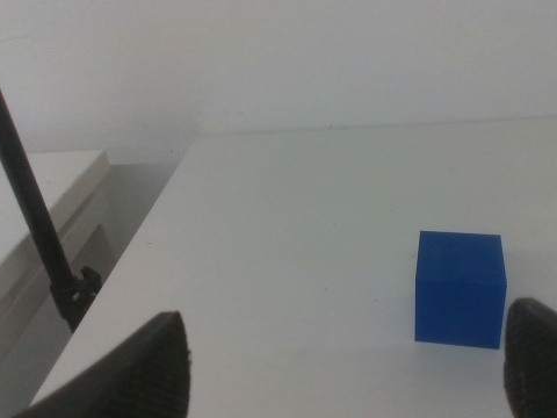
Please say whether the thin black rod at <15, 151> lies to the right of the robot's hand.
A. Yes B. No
B
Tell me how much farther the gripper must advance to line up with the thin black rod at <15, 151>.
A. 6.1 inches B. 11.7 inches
B
